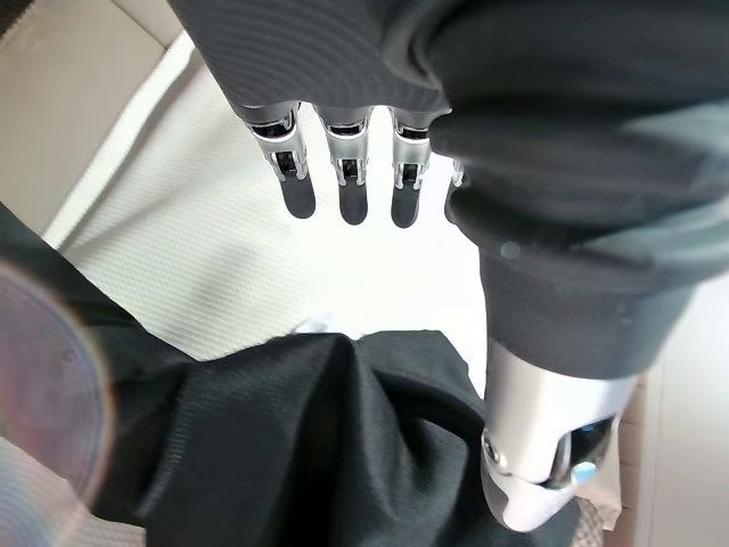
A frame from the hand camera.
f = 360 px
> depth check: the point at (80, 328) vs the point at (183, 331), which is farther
point at (183, 331)
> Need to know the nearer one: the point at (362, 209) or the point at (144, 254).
point at (362, 209)
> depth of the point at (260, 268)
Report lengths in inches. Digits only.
10.2
